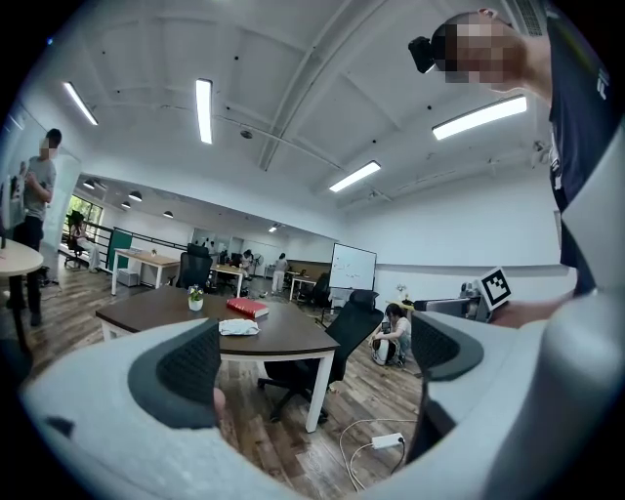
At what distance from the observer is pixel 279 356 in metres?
0.570

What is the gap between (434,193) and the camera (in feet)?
8.301

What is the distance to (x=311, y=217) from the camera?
13.750 ft

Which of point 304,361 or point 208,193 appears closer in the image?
point 304,361

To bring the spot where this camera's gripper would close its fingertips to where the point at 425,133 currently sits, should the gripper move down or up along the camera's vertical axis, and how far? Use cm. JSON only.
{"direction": "up", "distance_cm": 187.8}

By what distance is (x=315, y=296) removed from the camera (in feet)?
13.953

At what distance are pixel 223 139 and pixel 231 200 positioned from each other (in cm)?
151.8

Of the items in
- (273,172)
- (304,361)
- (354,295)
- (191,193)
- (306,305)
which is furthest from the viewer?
(306,305)

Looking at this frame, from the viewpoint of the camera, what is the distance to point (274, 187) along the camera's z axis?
368.4 cm

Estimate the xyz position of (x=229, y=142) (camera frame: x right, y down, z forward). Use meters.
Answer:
(-2.105, -2.502, 2.744)

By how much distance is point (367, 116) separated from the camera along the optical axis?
1828mm

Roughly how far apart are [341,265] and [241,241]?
4.059m

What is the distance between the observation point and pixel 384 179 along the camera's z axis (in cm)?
302.4

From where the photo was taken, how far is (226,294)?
3.520m

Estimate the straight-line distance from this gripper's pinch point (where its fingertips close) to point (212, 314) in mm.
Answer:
989

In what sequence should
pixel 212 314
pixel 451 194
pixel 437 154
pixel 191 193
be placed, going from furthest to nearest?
pixel 191 193
pixel 451 194
pixel 437 154
pixel 212 314

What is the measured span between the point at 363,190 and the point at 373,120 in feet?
6.458

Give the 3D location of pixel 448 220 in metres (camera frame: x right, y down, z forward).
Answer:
(2.485, -0.518, 2.239)

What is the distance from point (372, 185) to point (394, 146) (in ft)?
3.903

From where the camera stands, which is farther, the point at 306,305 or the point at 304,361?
the point at 306,305

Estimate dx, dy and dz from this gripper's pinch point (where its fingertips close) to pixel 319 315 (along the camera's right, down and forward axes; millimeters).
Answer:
(42, 1668, 3386)

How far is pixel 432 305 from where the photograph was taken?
21.2cm

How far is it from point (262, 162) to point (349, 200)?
2.638 metres

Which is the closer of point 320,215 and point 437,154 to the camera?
point 437,154

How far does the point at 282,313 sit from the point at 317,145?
3041 mm

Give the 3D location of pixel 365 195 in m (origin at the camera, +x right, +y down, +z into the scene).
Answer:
(1.277, -1.381, 3.719)

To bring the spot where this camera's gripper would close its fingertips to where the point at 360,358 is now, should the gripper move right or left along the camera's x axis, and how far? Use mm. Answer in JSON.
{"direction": "right", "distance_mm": 593}
